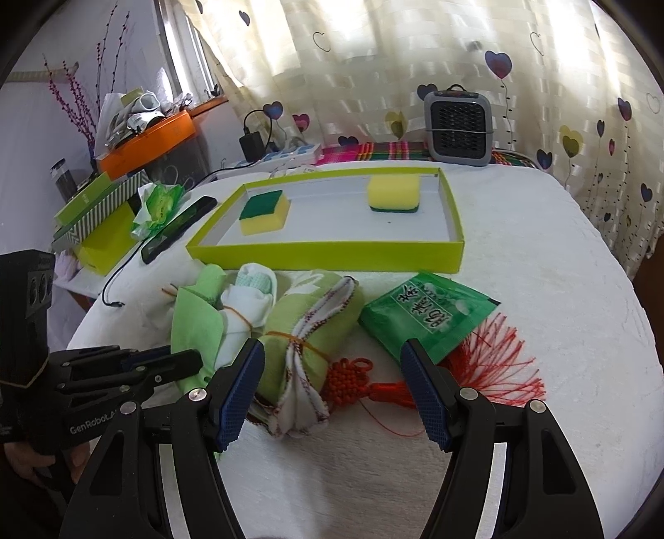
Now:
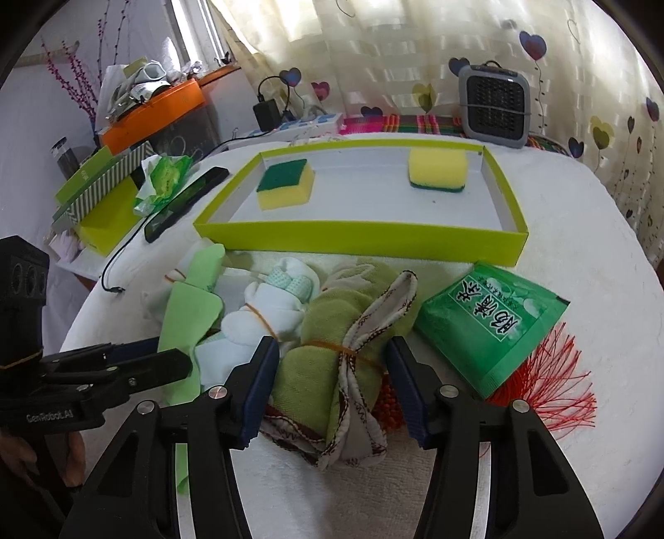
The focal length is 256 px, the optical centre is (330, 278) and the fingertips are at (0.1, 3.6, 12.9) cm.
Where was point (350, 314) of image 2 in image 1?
[299, 311]
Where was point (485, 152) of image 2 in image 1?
[440, 174]
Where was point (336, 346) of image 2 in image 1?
[286, 335]
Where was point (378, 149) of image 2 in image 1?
[344, 179]
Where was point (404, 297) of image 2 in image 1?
[343, 297]
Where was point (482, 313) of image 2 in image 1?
[417, 311]
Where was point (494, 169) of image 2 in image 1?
[445, 188]
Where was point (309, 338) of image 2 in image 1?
[268, 330]
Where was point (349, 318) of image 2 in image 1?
[298, 314]
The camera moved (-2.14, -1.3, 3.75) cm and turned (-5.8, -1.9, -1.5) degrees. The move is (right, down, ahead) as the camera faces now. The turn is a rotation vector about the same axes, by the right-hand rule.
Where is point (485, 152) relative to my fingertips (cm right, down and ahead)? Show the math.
In image 1: (440, 174)
Lens distortion: too large to triangulate
Estimated depth ≈ 20.8 cm
Right of the camera ≈ 16.3 cm
Down from the camera ≈ -13.2 cm
Offset = (right, down, depth) − fingertips = (16.3, -13.2, 20.8) − (0.1, 3.6, 12.9) = (16.2, -16.8, 7.9) cm
If I closed now, would that point be between the fingertips? no
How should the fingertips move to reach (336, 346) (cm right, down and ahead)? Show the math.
In image 1: (286, 335)
Lens distortion: small
Without the rotation = (286, 335) rotated by (5.8, 1.9, 1.5) degrees = (294, 307)
Parallax in x = 294 − 336 = -42 px
Pixels from centre = 294 − 330 = -36 px
Depth = (focal length × move right − pixels from centre × move ahead) / parallax = (256 × (-2.14) − (-36) × 3.75) / (-42) = (-547.84 − (-135)) / (-42) = -412.84 / (-42) = 9.8 cm
Right of the camera = (x − centre x) × depth / focal length = (336 − 330) × 9.8 / 256 = 0.2 cm
Down from the camera = (y − centre y) × depth / focal length = (346 − 278) × 9.8 / 256 = 2.6 cm
Offset = (right, down, depth) − fingertips = (0.2, 2.6, 9.8) − (0.1, 3.6, 12.9) = (0.1, -1.0, -3.1) cm
If I closed now, would that point be between the fingertips? maybe
